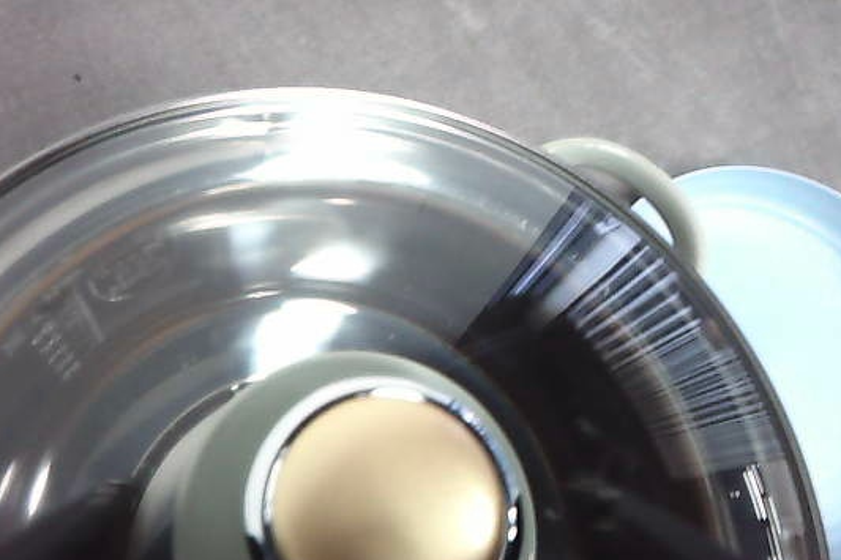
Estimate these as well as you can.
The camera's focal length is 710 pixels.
Would the claim 'the pale-green knob at x=381, y=524 sits to the left of the lid at x=199, y=287 from the camera's view' be a mistake?
a. no
b. yes
b.
Going left to right through the image, is the pale-green knob at x=381, y=524 the first of the pale-green knob at x=381, y=524 and the lid at x=199, y=287 you would count?
a. no
b. yes
a.
Suppose scene points in front of the lens get negative z values. Which object's z is the minimum of the two, the lid at x=199, y=287 or the pale-green knob at x=381, y=524?
a. the lid
b. the pale-green knob
a.
